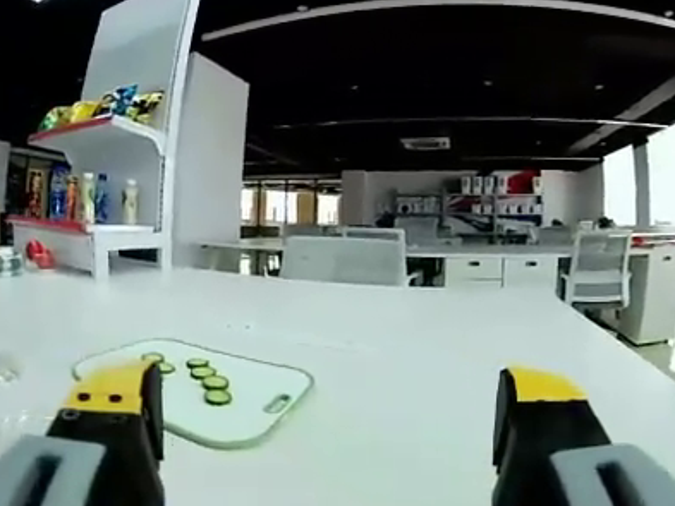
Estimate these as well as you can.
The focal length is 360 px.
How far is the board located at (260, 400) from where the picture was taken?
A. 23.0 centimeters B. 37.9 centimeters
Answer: B
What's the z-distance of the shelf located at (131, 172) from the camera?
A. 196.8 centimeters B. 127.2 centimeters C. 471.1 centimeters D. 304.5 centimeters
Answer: B
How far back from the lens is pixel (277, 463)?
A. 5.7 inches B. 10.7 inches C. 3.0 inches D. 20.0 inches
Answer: B
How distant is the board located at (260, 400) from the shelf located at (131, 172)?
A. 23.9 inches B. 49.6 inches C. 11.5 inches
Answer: B
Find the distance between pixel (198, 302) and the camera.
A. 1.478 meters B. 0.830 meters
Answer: B
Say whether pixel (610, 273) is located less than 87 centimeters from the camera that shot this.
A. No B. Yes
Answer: A
